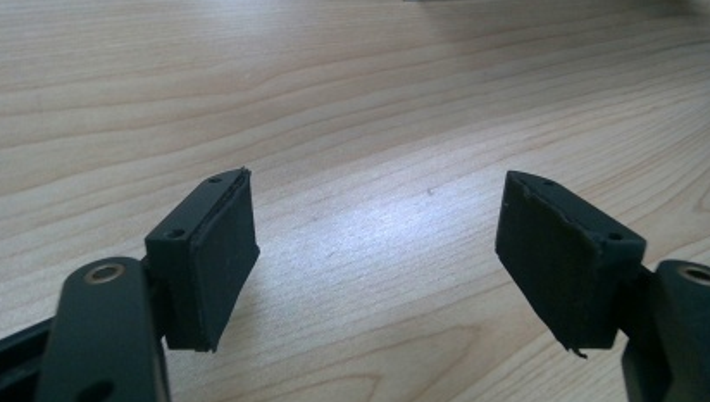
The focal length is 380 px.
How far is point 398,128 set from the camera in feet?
0.544

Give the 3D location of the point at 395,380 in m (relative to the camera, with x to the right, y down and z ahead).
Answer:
(0.013, 0.057, 0.118)

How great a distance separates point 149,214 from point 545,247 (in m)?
0.120

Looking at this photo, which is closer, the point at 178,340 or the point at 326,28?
the point at 178,340

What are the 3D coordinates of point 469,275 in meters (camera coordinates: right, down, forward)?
(0.043, 0.028, 0.140)

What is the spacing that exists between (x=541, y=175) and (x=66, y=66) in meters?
0.205

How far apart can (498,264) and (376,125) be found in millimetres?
77

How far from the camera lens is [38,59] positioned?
5.69 inches

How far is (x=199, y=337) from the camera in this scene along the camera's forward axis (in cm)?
7.4

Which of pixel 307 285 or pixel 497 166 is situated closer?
pixel 307 285

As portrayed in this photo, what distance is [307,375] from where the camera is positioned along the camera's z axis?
0.113 metres

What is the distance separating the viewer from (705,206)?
18.4cm

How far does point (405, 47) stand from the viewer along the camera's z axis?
0.192m

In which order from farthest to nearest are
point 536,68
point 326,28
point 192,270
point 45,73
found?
point 536,68 > point 326,28 > point 45,73 > point 192,270

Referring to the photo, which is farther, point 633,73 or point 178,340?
point 633,73

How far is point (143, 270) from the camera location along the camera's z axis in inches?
2.78

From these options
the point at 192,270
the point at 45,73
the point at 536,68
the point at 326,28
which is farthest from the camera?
the point at 536,68

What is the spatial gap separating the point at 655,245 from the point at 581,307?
0.127 meters

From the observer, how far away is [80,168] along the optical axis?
12.8 cm

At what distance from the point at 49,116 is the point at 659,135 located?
0.286m

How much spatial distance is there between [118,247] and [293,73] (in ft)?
0.329

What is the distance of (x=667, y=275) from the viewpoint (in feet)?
0.214

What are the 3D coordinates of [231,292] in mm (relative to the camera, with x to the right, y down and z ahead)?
(-29, 21, 87)
